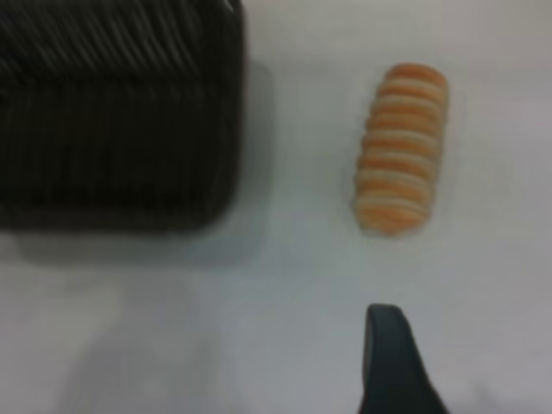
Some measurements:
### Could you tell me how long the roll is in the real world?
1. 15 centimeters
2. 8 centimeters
1

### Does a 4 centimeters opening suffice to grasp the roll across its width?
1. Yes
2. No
2

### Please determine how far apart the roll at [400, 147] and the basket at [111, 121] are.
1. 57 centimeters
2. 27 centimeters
2

